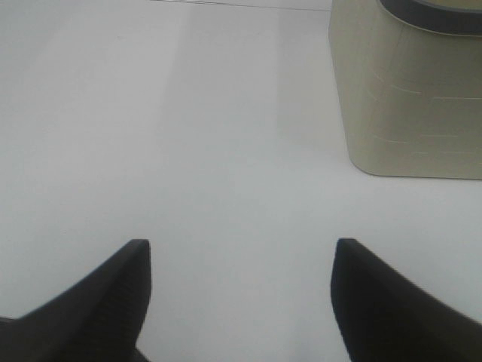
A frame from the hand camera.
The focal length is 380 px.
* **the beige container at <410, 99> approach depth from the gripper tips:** 23.5 cm.
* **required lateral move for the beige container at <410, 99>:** Right.
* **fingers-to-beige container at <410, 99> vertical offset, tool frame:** Up 0.9 cm.
